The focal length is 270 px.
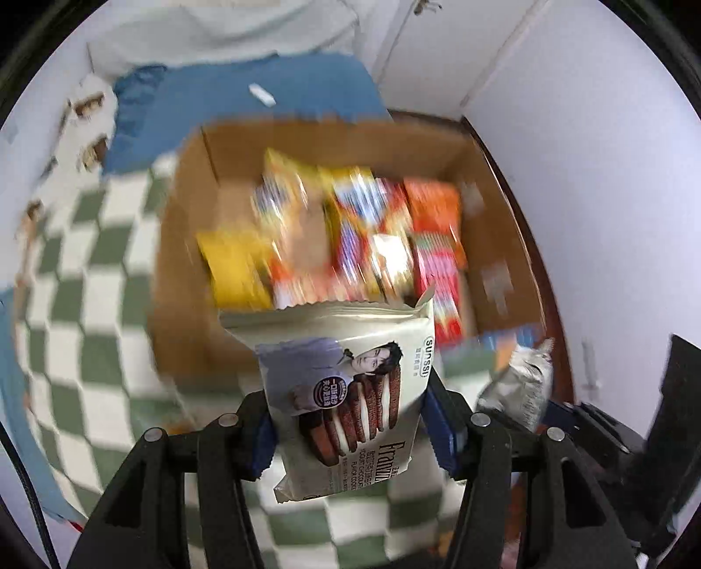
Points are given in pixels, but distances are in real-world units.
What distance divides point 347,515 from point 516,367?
0.276 metres

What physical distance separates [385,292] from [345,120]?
0.636 ft

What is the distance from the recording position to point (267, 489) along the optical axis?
24.4cm

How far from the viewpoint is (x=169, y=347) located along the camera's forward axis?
162 millimetres

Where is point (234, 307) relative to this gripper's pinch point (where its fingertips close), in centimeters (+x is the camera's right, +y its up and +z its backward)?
(-10.6, 2.5, -9.7)

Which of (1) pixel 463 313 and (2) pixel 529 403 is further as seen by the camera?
(1) pixel 463 313

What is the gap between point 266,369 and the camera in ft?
0.261

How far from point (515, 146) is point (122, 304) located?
2207 mm

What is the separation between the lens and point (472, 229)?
12.54 inches

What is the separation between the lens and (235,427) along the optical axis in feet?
0.237

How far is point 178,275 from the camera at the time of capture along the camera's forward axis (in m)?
0.196

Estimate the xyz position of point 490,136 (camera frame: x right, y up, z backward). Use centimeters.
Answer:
(109.7, 127.3, -164.9)

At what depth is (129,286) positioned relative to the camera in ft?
0.793

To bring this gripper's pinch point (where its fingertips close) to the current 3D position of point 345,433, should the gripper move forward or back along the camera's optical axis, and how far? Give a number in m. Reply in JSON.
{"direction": "back", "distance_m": 0.036}

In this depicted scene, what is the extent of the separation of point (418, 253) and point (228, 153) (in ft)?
0.814

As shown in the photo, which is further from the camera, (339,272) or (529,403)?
(339,272)

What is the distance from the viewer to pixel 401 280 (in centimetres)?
28.5

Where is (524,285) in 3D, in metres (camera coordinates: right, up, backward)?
(0.184, 0.012, -0.245)

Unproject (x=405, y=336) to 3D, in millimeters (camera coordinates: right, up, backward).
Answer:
(19, -14, -92)

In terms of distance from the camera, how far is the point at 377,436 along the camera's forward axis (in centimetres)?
10.0

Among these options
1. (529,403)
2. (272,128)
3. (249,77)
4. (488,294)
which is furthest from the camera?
(249,77)

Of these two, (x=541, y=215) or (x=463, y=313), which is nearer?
(x=463, y=313)

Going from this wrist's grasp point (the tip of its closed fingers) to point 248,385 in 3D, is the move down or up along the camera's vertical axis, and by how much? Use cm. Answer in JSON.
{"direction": "down", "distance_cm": 5.9}

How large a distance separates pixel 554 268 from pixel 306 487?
6.482 feet

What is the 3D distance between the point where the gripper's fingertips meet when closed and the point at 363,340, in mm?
48

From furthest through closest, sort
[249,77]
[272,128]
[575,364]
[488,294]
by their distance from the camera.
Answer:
[575,364]
[249,77]
[488,294]
[272,128]
